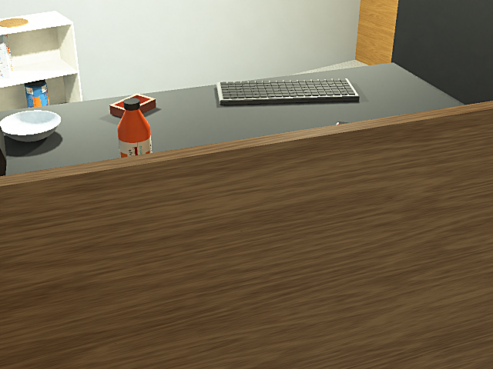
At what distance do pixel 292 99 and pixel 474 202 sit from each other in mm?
901

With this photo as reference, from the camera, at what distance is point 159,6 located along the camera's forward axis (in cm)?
369.2

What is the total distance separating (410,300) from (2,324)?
50.6cm

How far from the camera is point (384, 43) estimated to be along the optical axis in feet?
14.577

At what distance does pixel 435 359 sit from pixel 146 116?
3.049ft

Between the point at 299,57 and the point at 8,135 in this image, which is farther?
the point at 299,57

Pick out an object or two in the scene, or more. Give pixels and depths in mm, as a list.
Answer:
- keyboard (286, 91): 1708 mm

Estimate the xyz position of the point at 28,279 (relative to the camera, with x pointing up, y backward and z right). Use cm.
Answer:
(-9.4, -65.3, -21.5)

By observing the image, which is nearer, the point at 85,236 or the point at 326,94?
the point at 85,236

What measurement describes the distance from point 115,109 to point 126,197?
3.249 ft

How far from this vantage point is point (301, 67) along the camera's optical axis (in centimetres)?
447.0

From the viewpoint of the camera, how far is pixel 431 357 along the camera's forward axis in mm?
946

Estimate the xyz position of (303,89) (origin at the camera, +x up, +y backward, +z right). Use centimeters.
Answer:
(24.7, -172.3, 14.9)

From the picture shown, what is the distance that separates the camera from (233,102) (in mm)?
1668

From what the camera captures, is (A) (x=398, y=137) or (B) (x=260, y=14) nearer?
(A) (x=398, y=137)

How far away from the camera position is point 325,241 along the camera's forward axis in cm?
77.0

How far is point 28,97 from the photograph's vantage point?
2390 millimetres

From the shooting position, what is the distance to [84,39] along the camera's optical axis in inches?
138.74
